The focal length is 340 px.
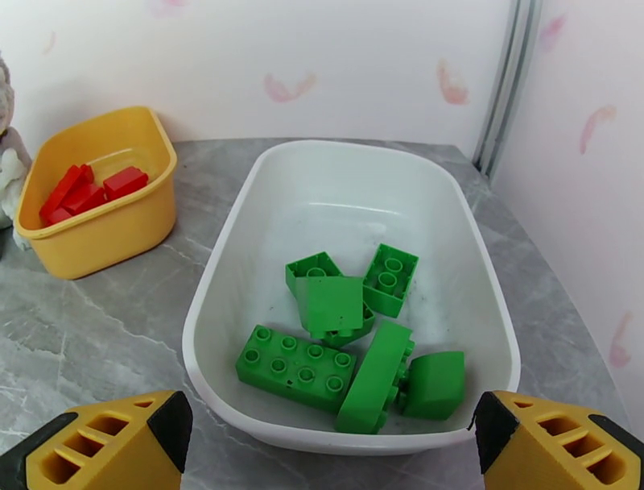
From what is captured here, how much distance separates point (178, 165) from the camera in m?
0.37

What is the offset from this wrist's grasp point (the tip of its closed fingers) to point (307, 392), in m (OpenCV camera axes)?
(-0.014, 0.029, 0.079)

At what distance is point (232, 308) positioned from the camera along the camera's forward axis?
192 millimetres

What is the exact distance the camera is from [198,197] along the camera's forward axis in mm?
324

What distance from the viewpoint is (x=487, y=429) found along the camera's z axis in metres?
0.08

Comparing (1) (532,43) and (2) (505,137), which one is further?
(2) (505,137)

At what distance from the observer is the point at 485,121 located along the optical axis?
17.61 inches

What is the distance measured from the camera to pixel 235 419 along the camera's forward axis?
0.11 meters

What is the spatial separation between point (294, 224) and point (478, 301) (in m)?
0.17

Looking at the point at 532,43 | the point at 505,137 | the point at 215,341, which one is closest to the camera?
the point at 215,341

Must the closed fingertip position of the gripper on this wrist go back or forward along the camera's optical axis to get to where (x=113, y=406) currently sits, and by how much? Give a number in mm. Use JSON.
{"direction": "back", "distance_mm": 19}

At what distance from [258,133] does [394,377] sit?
36.7 centimetres

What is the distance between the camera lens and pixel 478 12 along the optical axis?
1.105ft

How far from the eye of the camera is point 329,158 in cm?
29.4

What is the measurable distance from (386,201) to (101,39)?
1.375ft

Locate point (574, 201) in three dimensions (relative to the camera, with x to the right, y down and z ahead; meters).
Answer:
(0.291, -0.055, 0.319)

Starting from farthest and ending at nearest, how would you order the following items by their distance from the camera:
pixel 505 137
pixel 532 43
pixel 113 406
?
pixel 505 137, pixel 532 43, pixel 113 406

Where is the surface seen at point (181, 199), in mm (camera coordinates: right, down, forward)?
(-151, -48, 319)

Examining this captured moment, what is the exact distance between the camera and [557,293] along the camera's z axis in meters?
0.27

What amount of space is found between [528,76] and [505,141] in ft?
0.36

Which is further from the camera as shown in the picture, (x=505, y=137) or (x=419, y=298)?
(x=505, y=137)

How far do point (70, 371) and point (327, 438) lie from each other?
189 millimetres

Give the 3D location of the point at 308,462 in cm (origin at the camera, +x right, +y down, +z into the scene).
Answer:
(-1.2, 11.7, 15.7)

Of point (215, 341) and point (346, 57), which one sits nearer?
point (215, 341)

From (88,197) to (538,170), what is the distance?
52.3 centimetres

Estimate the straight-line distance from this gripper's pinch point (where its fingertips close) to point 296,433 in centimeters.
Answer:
3.3

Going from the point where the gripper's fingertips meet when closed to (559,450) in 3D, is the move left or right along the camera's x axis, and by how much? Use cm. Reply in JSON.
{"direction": "right", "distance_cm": 5.0}
